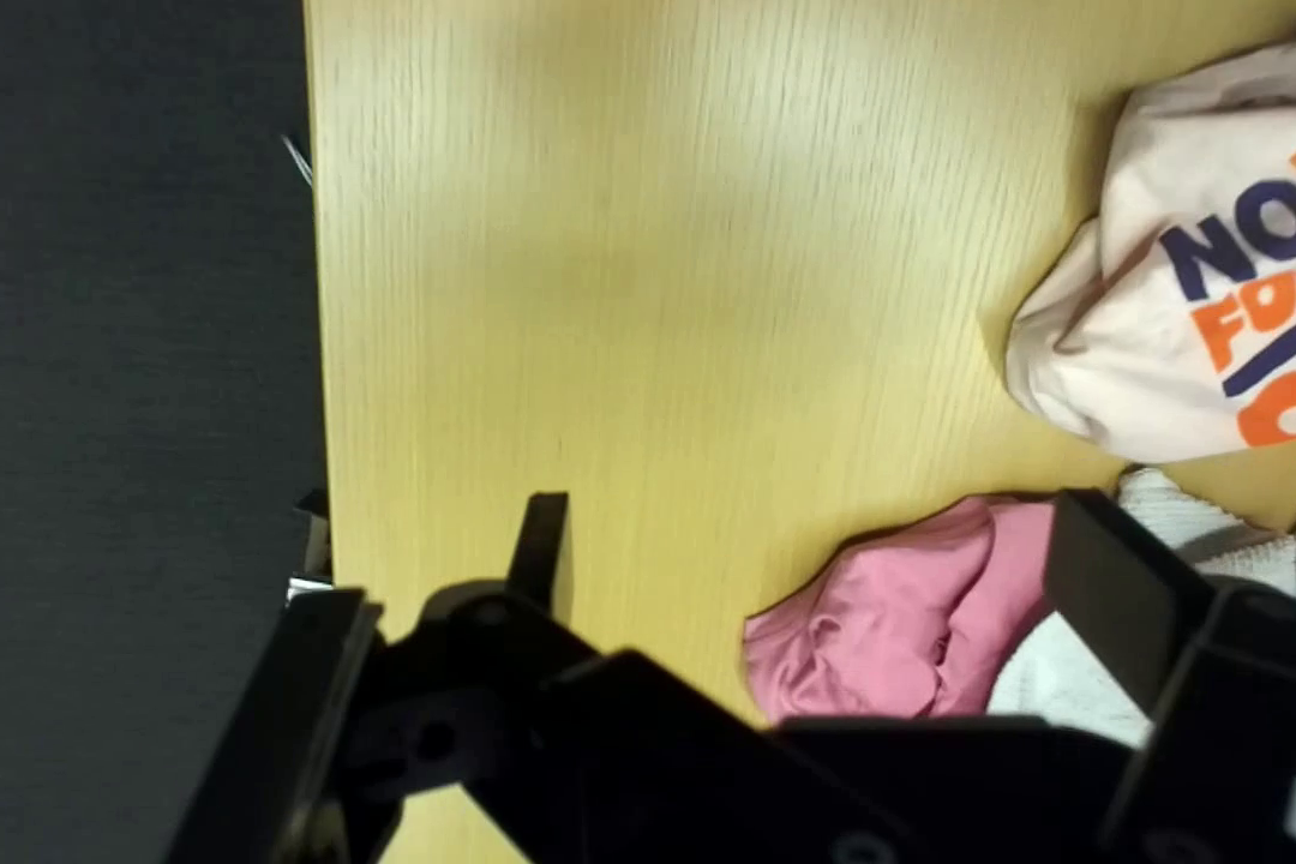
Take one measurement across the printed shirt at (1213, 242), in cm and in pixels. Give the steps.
Actual size ~ 19.0 cm
Edge pixels: (1213, 61), (1213, 455)
Size in the image = 455 - 61 = 394 px
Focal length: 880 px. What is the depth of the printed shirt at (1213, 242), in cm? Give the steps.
Distance from the camera = focal length * actual size / size in the image = 880 * 19.0 / 394 = 42.4 cm
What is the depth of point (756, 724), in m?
0.543
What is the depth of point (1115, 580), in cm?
13.9
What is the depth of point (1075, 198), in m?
0.444
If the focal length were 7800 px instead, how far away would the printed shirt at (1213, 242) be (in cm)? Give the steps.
Distance from the camera = focal length * actual size / size in the image = 7800 * 19.0 / 394 = 376.1 cm
